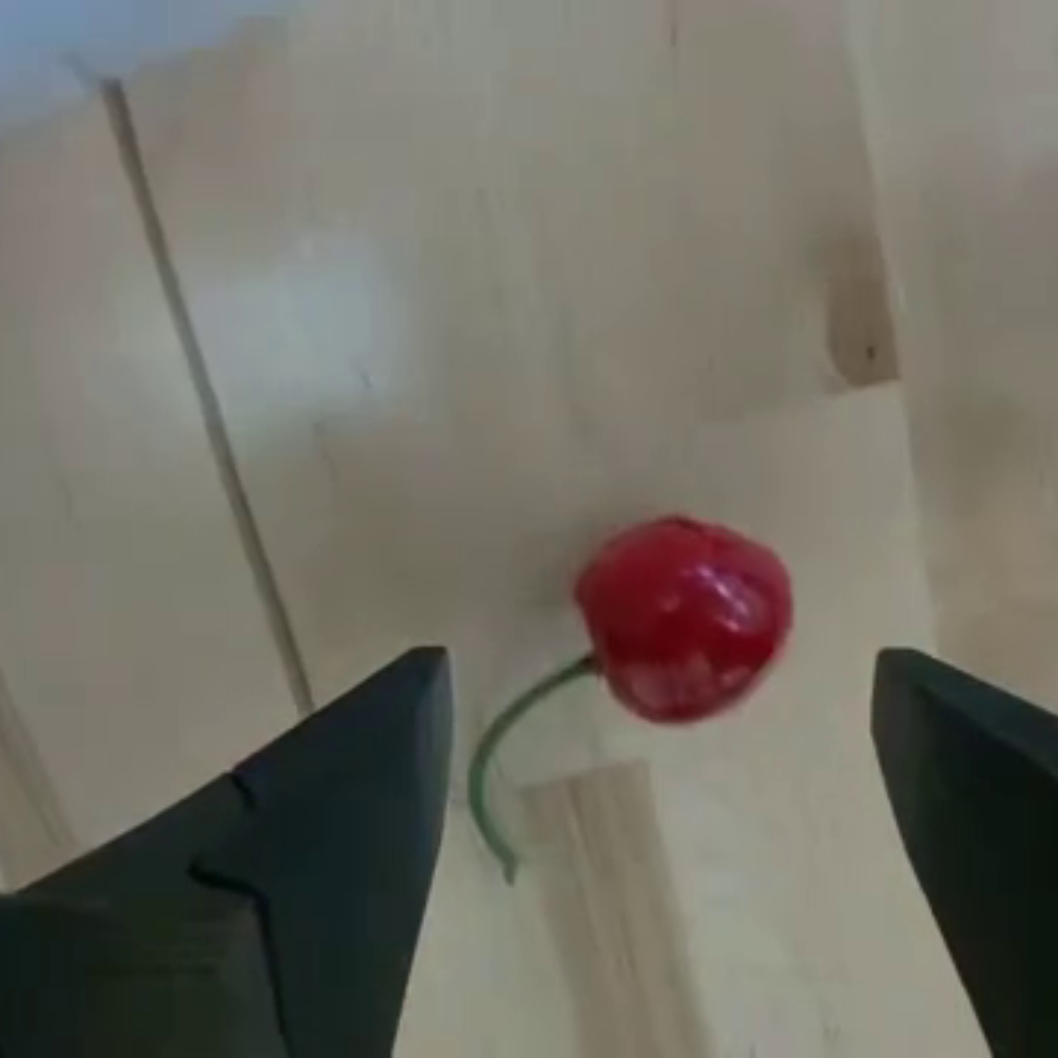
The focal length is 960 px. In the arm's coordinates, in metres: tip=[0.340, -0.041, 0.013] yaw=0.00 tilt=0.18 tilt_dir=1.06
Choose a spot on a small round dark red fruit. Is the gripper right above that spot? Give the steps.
Small round dark red fruit: at (683, 586)
Where the gripper would land: (680, 665)
Error right in the image ≈ 0.000 m
Error up in the image ≈ 0.010 m
Image right, in the arm's axes = (cos(yaw), sin(yaw)) = (cos(0.00), sin(0.00)) = (1.000, 0.000)
Image up, in the arm's axes = (-sin(yaw), cos(yaw)) = (0.000, 1.000)
Move = error right × image right + error up × image up = 0.000 × (1.000, 0.000) + 0.010 × (0.000, 1.000) = (0.000, 0.010) m
Target = tip + move = (0.340, -0.041) + (0.000, 0.010) = (0.340, -0.031) m
Length of the move = √(0.000² + 0.010²) = 0.010 m
Lined up (within 0.02 m)? 0.010 < 0.02, so yes
